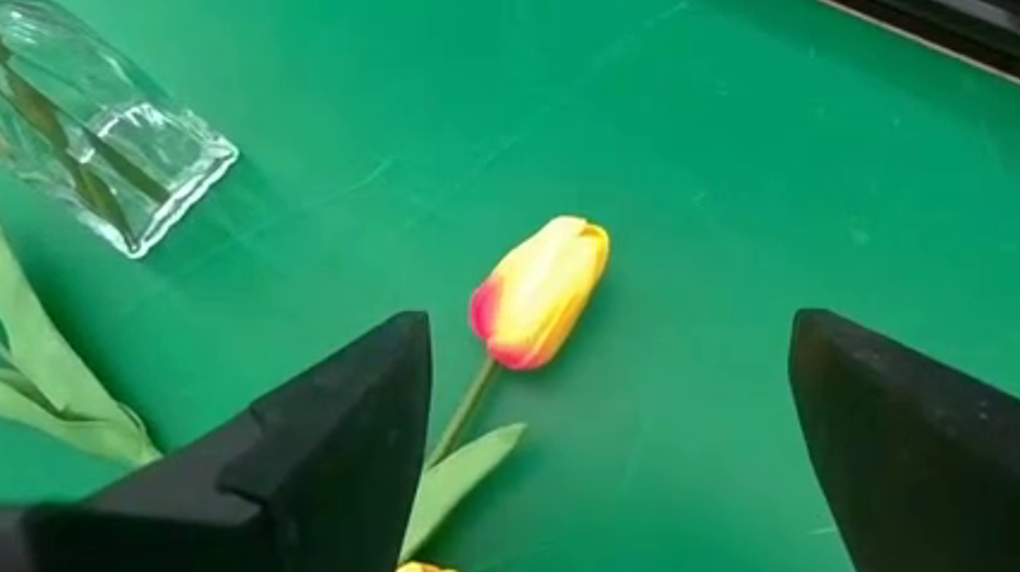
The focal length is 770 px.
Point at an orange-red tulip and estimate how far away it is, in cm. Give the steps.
Position in the image: (539, 290)
Opposite edges: (490, 358), (587, 222)
Size in the image = √((587 − 490)² + (358 − 222)²) = 167 px
True size ≈ 5.0 cm
Depth = focal length × true size ÷ size in the image = 770 × 5.0 ÷ 167 = 23.1 cm
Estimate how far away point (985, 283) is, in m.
0.241
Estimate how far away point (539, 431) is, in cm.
23.9
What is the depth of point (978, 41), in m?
0.270
